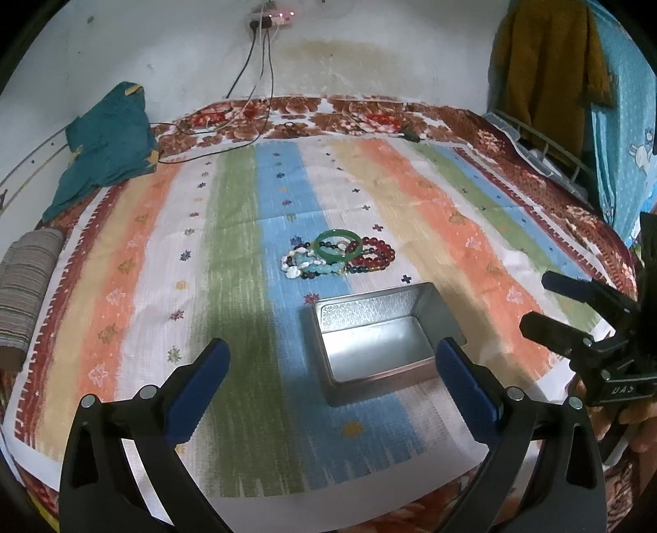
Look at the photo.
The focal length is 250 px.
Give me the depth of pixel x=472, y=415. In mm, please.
68 mm
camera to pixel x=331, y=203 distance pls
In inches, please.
18.5 in
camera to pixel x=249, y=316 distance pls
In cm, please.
29.6 cm
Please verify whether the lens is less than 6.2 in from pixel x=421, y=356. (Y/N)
N
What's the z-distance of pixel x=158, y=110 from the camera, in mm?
698 mm
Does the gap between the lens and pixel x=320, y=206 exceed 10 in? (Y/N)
Y
